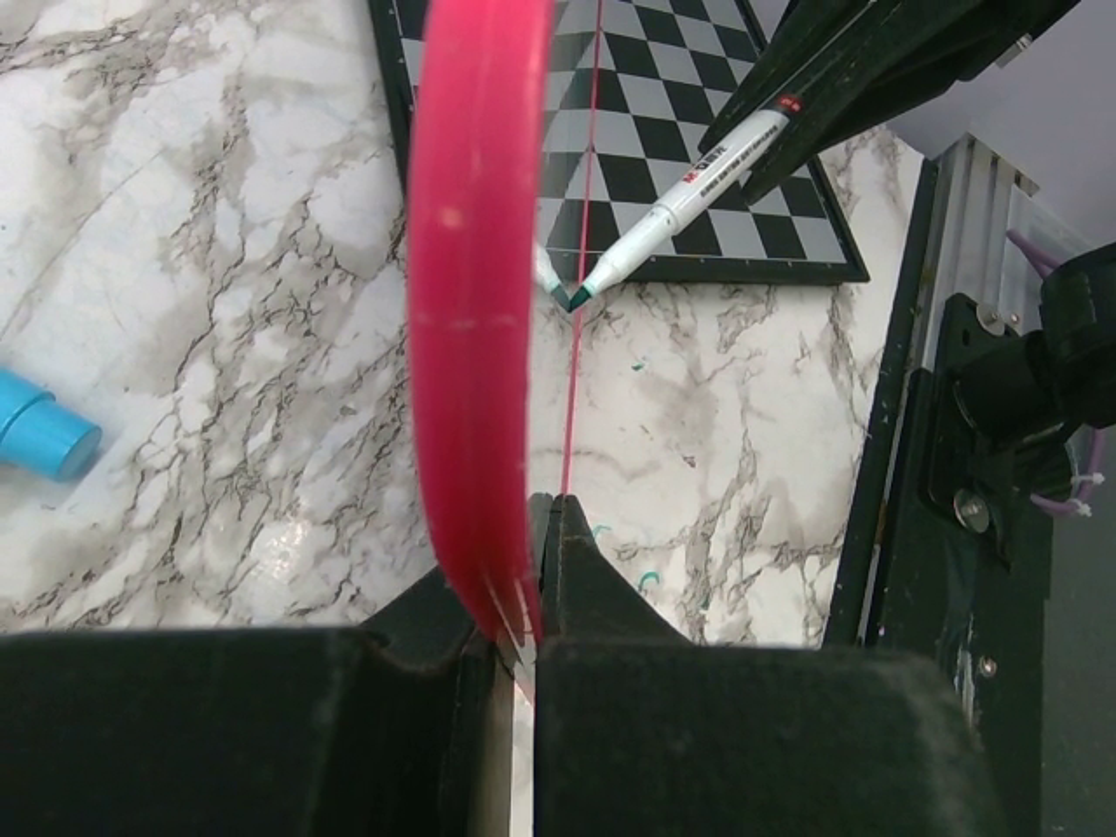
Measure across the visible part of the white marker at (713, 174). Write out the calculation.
Physical span ~ 8.2 cm
Edges: (568, 309), (795, 99)
Span in the image = sqrt((795 - 568)**2 + (309 - 99)**2) = 309 px
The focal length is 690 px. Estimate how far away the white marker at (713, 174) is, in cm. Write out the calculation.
Depth = focal length * physical span / span in the image = 690 * 8.2 / 309 = 18.3 cm
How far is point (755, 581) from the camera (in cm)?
36.7
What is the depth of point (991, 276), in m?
0.568
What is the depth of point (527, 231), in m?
0.053
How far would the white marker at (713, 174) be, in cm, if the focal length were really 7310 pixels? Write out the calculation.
Depth = focal length * physical span / span in the image = 7310 * 8.2 / 309 = 194.0 cm
